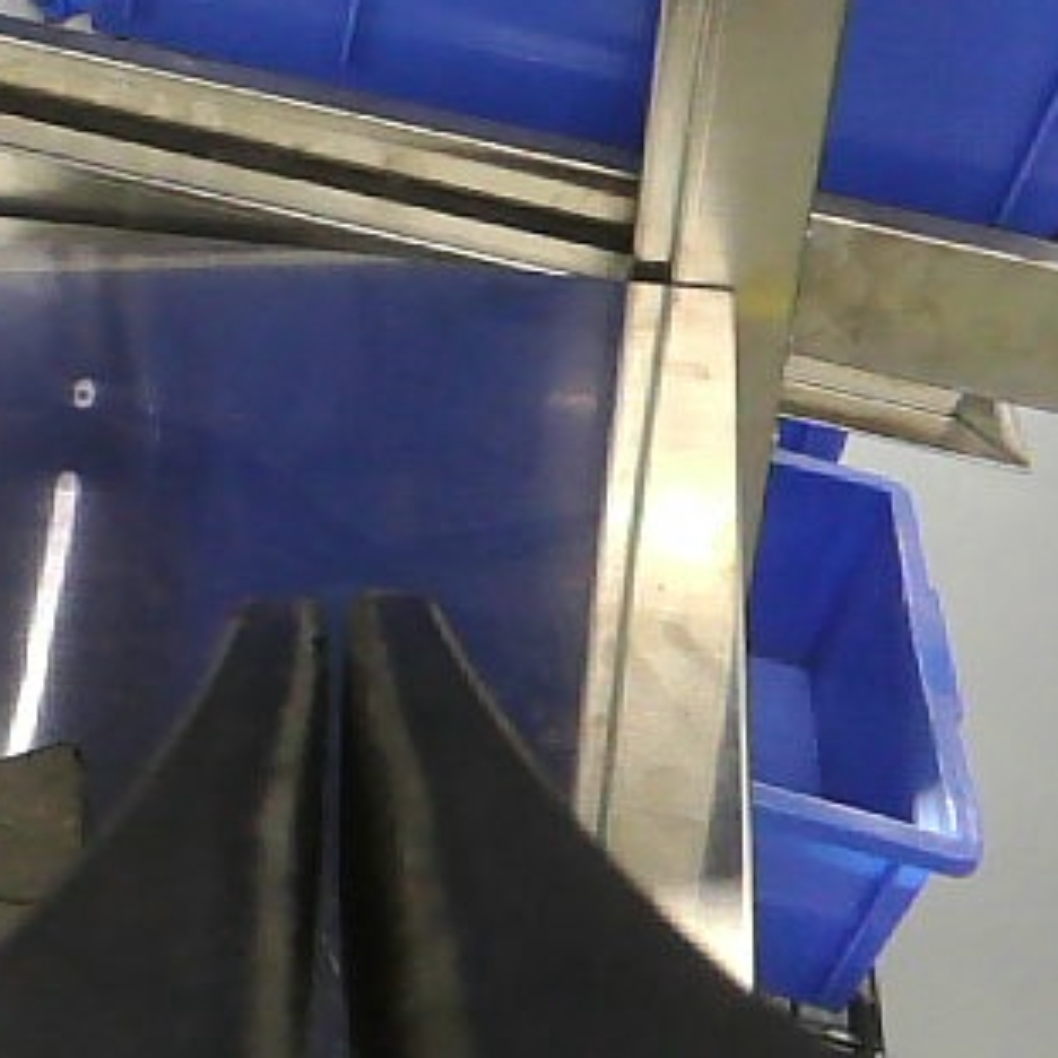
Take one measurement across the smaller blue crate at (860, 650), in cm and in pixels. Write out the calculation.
True span: about 36.8 cm
Edges: (855, 473), (871, 965)
Apparent span = sqrt((871 - 855)^2 + (965 - 473)^2) = 492 px
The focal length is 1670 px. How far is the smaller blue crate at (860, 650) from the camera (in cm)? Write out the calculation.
Distance from the camera = focal length * true span / apparent span = 1670 * 36.8 / 492 = 124.9 cm
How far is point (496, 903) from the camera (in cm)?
7.8
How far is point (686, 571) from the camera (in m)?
0.51
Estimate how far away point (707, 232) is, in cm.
64.4
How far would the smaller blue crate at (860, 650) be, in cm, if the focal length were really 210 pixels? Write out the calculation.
Distance from the camera = focal length * true span / apparent span = 210 * 36.8 / 492 = 15.7 cm
